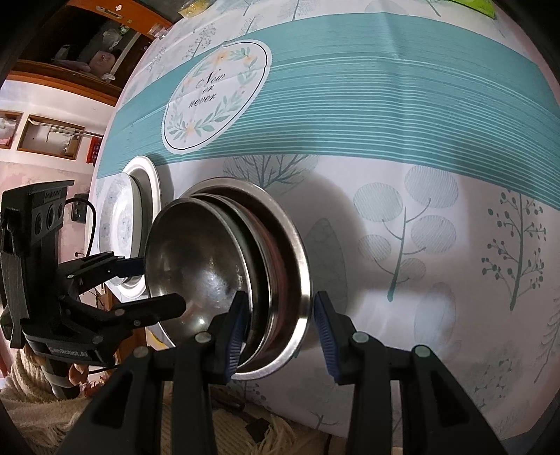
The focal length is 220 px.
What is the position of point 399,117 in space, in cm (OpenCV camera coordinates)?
(9.6, -10.0, 13.2)

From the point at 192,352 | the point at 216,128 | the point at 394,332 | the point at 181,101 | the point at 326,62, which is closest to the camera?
the point at 192,352

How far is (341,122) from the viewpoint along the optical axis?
0.504 feet

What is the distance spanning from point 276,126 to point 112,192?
12.30 inches

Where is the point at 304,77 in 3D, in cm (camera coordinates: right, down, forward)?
(2.4, -16.3, 16.8)

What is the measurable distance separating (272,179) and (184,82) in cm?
27.4

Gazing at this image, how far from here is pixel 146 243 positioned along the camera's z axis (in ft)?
0.478

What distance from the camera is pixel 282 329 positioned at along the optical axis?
113 millimetres

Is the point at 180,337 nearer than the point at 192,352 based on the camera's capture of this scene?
No

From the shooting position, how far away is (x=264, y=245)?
0.107 metres

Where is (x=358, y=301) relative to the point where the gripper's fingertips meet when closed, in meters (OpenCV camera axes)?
(0.056, 0.008, 0.017)

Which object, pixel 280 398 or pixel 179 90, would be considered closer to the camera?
pixel 280 398

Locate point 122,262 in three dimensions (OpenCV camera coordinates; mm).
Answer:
(-152, 21, 164)

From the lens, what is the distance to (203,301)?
150mm

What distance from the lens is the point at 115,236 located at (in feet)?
0.977

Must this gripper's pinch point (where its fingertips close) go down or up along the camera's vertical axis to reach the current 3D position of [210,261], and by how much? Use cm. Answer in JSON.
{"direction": "up", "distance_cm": 2.2}

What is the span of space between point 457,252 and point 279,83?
0.225 meters

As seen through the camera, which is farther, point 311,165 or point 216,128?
point 216,128

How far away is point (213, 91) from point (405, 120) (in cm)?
23.5

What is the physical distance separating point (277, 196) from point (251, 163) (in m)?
0.045

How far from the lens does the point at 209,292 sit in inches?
5.88

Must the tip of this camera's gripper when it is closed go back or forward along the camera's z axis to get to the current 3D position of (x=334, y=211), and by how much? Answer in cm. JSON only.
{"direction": "forward", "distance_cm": 2.7}

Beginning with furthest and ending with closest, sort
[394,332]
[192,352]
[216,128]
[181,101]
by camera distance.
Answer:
[181,101] > [216,128] > [394,332] > [192,352]

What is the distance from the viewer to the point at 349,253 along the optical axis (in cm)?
15.1

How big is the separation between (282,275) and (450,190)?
5.29 inches

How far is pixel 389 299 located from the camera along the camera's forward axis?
13.6 centimetres

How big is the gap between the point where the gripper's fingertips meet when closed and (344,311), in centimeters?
5.4
